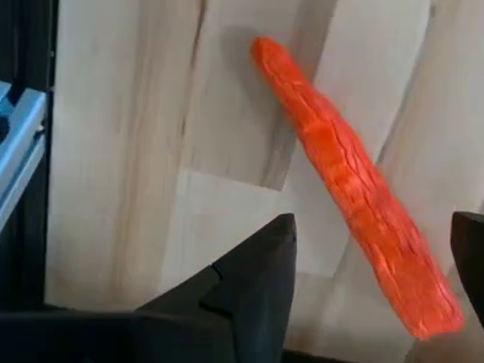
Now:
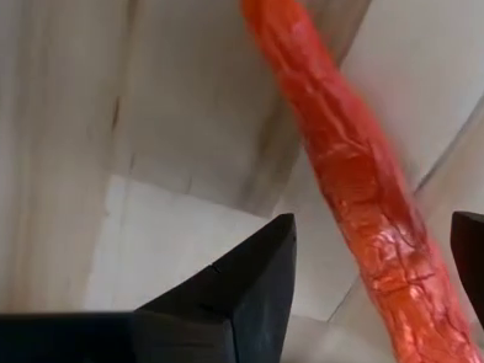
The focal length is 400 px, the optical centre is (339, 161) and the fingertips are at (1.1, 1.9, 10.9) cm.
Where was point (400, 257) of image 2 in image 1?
[367, 200]
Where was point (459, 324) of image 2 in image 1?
[420, 254]
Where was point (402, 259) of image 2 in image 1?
[368, 201]
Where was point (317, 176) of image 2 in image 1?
[307, 153]
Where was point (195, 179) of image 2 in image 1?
[231, 166]
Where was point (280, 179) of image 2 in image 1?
[285, 162]
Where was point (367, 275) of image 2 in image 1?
[348, 218]
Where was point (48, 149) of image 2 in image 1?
[143, 154]
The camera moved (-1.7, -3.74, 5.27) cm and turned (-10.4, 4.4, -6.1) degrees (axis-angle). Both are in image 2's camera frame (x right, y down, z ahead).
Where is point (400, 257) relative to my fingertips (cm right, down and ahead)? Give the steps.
In image 1: (367, 200)
Lens distortion: small
With the camera's turn undone = (367, 200) rotated by (10.4, -4.4, 6.1) degrees = (336, 128)
Parallax in y = 128 − 257 = -129 px
Pixels from centre = 128 − 161 = -33 px
Depth = (focal length × move down − pixels from centre × move ahead) / parallax = (400 × (-3.74) − (-33) × 5.27) / (-129) = (-1496 − (-173.91)) / (-129) = -1322.09 / (-129) = 10.2 cm
Right of the camera = (x − centre x) × depth / focal length = (400 − 339) × 10.2 / 400 = 1.6 cm
Down from the camera = (y − centre y) × depth / focal length = (257 − 161) × 10.2 / 400 = 2.4 cm
Offset = (right, down, depth) − fingertips = (1.6, 2.4, 10.2) − (1.1, 1.9, 10.9) = (0.5, 0.5, -0.7) cm
Between the fingers? yes
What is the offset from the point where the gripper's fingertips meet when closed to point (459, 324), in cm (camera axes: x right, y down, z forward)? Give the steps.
In image 1: (420, 254)
Lens distortion: small
With the camera's turn undone = (420, 254) rotated by (10.4, -4.4, 6.1) degrees = (381, 185)
Parallax in y = 185 − 324 = -139 px
Pixels from centre = 185 − 161 = 24 px
Depth = (focal length × move down − pixels from centre × move ahead) / parallax = (400 × (-3.74) − 24 × 5.27) / (-139) = (-1496 − 126.48) / (-139) = -1622.48 / (-139) = 11.7 cm
Right of the camera = (x − centre x) × depth / focal length = (459 − 339) × 11.7 / 400 = 3.5 cm
Down from the camera = (y − centre y) × depth / focal length = (324 − 161) × 11.7 / 400 = 4.8 cm
Offset = (right, down, depth) − fingertips = (3.5, 4.8, 11.7) − (1.1, 1.9, 10.9) = (2.4, 2.9, 0.8) cm
Between the fingers? no
